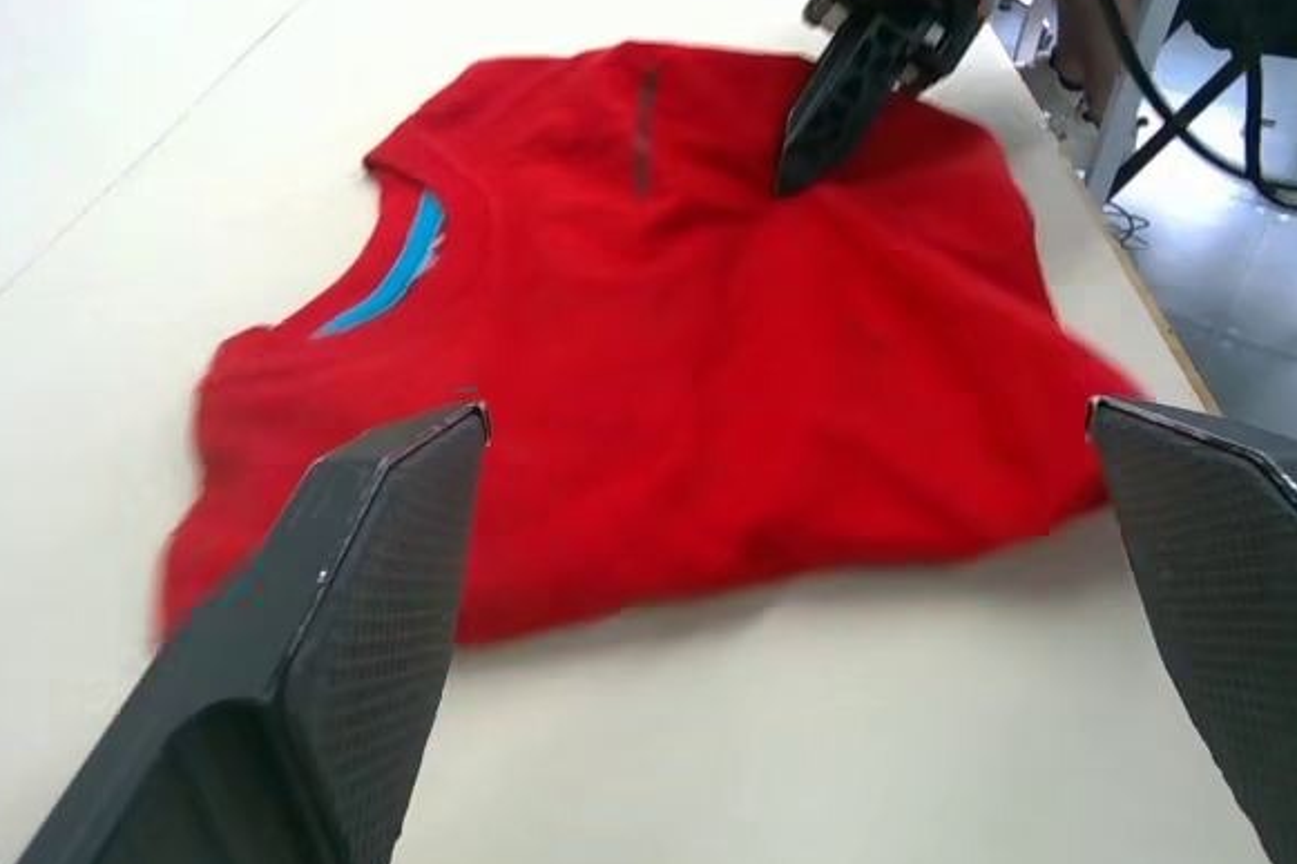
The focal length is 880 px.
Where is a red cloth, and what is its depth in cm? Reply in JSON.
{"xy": [744, 385], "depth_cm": 24.1}
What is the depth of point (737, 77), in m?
0.345
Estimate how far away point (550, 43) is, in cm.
42.9
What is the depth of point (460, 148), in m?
0.341
